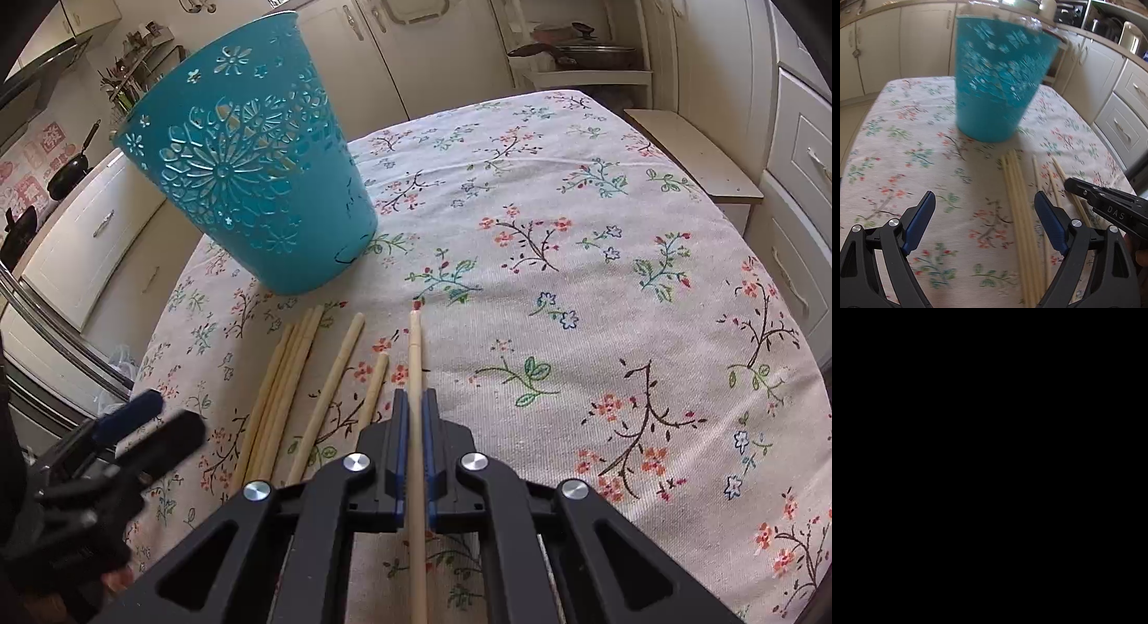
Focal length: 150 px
Depth comparison between the point at column 965, row 40 and the point at column 858, row 154: which is farther? point at column 858, row 154
I'm trying to figure out if the point at column 1002, row 188 or the teal cut-out basket at column 997, row 81 is closer to the camera. Which? teal cut-out basket at column 997, row 81
How far off is the teal cut-out basket at column 997, row 81 from the point at column 876, row 121? Give it in cm. 20.5
What's the depth to the point at column 1009, row 41? Give it in cm. 9.8
Estimate the distance from the camera to the point at column 867, row 100. Give it in cm. 82.5
How far back from the lens is the point at column 876, row 121? Give it in cm. 18.2
Report the point-to-point distance between the point at column 858, row 154 and the point at column 1014, row 38. Give it in cm. 23.3
